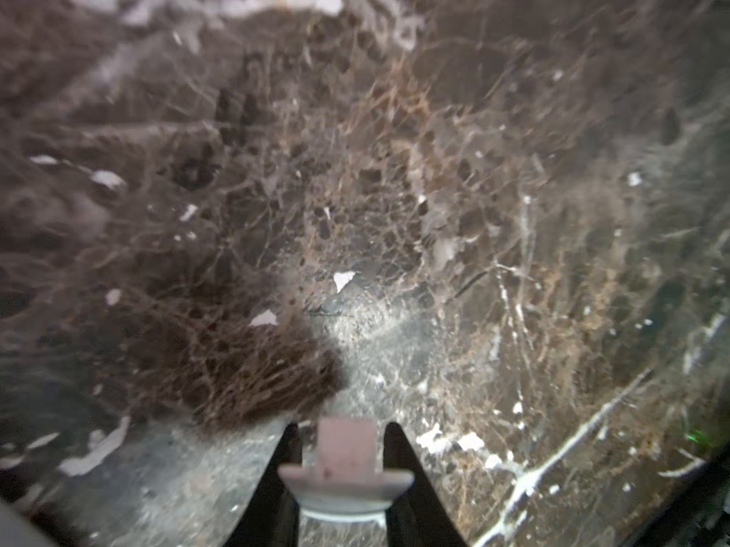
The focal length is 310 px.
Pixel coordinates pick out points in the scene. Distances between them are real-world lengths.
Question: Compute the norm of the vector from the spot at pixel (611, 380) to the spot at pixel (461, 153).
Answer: 15.6 cm

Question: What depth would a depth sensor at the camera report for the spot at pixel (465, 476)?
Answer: 15.1 cm

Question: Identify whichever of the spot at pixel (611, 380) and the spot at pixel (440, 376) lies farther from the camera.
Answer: The spot at pixel (611, 380)

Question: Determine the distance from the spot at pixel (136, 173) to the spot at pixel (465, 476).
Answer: 17.3 cm

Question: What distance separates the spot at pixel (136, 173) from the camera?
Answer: 7.5 cm

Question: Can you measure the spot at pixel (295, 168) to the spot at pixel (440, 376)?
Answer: 9.6 cm

